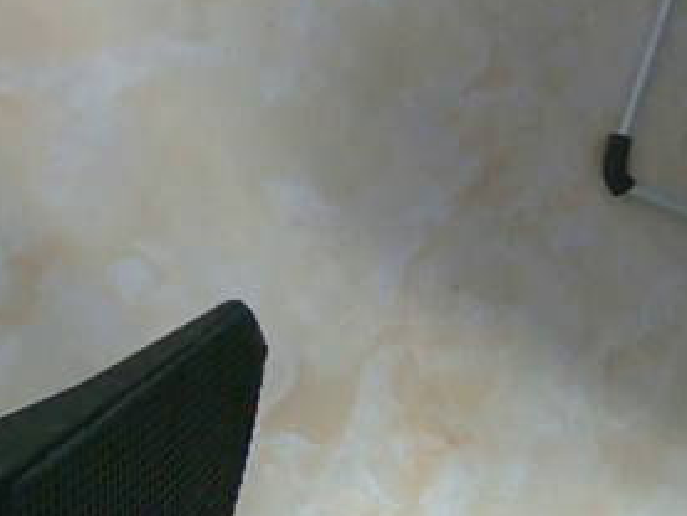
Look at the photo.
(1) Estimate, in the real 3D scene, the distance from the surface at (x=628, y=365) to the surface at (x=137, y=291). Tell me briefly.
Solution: About 19.3 cm apart.
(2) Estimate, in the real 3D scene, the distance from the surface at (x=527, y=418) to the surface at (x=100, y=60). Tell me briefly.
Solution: About 21.0 cm apart.
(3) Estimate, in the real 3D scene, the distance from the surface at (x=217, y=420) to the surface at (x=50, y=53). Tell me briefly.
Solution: About 30.6 cm apart.
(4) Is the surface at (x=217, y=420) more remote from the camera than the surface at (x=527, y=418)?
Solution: Nope
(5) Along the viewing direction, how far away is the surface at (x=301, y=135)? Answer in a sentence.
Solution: It's roughly 42.3 cm from the lens.
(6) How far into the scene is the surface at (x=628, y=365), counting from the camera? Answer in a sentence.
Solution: I'd estimate 43.5 cm.
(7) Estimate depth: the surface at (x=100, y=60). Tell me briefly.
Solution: Close to 41.4 cm.
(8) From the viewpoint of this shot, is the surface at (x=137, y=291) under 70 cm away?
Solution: Yep
